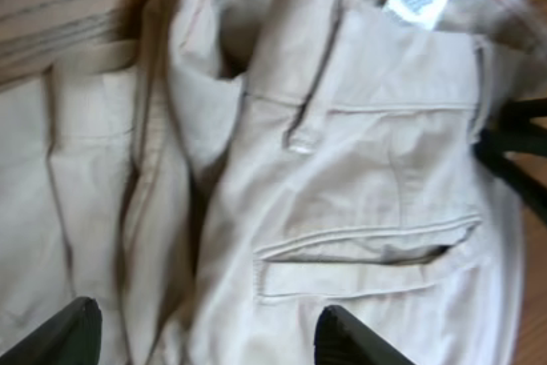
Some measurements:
### So how far away from us is the cloth at (x=224, y=180) in this picture in mm? A rough figure will do.
155mm

### Sideways move to line up with the cloth at (x=224, y=180), please. (Unit: mm) A rough figure will do.
5mm right

